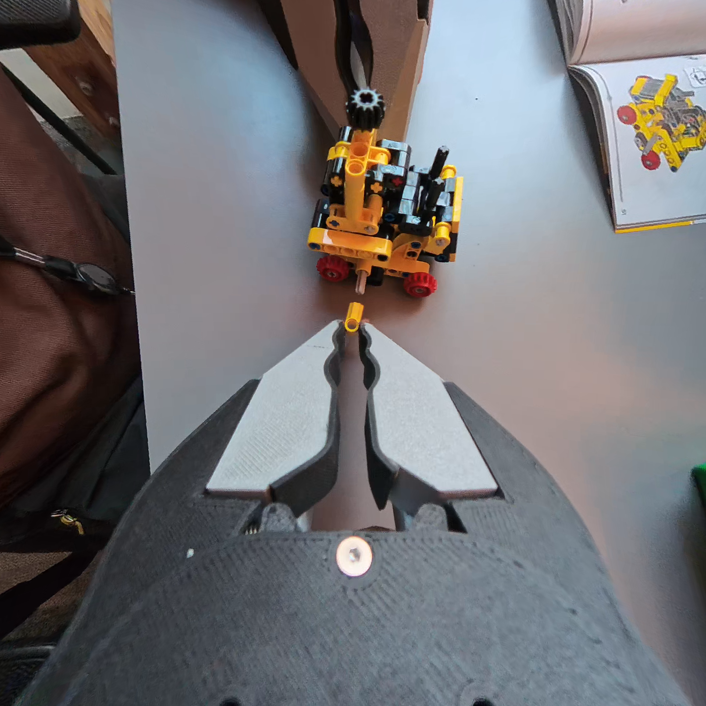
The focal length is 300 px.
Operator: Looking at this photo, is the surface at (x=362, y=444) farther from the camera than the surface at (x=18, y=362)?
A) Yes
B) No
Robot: B)
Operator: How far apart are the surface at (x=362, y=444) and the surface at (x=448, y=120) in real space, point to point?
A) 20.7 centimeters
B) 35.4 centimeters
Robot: A)
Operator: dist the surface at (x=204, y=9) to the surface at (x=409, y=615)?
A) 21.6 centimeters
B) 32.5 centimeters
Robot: B)
